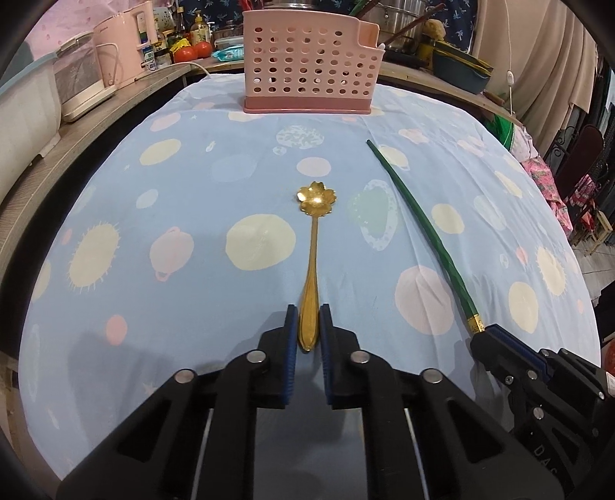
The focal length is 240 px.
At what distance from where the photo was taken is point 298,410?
0.098m

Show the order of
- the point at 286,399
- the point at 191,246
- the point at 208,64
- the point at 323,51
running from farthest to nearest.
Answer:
the point at 208,64, the point at 323,51, the point at 191,246, the point at 286,399

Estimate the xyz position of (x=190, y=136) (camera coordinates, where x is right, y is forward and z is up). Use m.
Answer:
(-0.137, 0.227, 0.131)

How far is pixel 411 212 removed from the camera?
0.585 ft

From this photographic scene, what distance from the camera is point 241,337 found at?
0.117m

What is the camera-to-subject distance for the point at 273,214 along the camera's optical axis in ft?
0.550

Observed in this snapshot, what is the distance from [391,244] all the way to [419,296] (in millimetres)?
42

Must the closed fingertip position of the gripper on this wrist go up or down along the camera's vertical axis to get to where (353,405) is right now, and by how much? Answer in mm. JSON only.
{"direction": "down", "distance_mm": 17}

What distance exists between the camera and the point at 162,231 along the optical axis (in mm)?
152

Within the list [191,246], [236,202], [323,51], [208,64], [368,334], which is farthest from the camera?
[208,64]

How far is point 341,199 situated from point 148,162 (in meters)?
0.208

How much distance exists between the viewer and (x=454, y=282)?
0.141 metres

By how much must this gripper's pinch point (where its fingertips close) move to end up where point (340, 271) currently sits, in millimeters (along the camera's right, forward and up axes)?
(20, 14, 21)

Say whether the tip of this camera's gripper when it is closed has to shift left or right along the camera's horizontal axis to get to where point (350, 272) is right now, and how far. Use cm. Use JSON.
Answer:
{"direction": "right", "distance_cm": 2.6}

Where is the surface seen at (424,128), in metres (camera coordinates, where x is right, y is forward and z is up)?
(0.174, 0.290, 0.181)

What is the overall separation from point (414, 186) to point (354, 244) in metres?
0.097

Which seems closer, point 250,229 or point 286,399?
point 286,399

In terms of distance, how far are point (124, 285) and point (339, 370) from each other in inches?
5.76

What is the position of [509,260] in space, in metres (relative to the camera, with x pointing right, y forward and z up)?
(0.184, 0.158, -0.010)

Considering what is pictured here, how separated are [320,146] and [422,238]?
0.440 feet

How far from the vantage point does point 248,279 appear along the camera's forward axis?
13.7 centimetres

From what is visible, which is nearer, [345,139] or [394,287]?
[394,287]

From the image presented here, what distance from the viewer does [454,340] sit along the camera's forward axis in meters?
0.120

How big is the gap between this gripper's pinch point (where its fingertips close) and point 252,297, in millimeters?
32

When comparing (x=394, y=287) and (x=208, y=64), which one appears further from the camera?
(x=208, y=64)

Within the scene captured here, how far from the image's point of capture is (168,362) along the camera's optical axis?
103 mm

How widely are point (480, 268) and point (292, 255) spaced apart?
14.7 cm
